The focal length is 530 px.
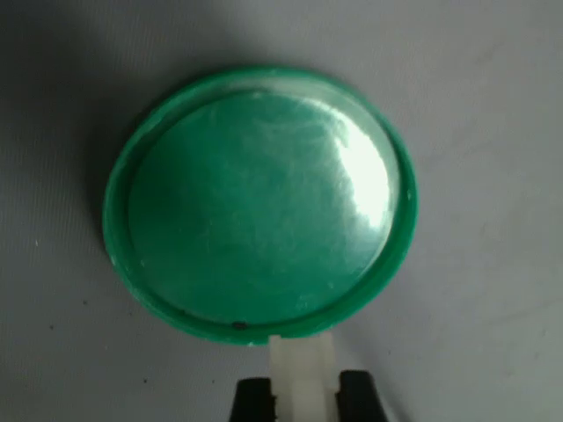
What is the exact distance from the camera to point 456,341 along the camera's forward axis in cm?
19.3

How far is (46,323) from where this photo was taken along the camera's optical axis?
16.7cm

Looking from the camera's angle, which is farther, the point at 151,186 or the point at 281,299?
the point at 281,299

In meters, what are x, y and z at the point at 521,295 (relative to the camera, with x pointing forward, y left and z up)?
(0.187, -0.083, -0.029)

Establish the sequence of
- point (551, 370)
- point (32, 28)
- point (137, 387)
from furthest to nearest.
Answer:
point (551, 370), point (137, 387), point (32, 28)

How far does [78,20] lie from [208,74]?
32mm

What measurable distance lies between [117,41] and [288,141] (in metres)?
0.049

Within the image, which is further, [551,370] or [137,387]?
[551,370]

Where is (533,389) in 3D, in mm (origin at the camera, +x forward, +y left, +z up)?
(211, -98, -69)

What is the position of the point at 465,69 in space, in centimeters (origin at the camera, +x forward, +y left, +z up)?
(14.5, -4.9, 3.8)

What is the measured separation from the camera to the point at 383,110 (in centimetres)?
14.7

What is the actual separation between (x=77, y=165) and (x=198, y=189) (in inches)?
1.27

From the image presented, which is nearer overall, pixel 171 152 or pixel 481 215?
pixel 171 152

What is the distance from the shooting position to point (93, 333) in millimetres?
171

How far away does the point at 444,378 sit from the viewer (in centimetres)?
20.2

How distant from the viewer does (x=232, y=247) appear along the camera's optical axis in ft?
0.517

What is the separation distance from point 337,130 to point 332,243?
0.036 meters

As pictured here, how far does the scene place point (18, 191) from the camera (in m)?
0.145

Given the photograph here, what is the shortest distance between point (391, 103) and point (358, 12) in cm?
2.6

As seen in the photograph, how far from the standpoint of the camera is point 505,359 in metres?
0.201

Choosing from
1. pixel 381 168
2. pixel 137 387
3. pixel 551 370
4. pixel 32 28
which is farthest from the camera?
pixel 551 370

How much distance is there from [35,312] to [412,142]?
123 millimetres

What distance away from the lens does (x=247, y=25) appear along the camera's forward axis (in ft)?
0.434
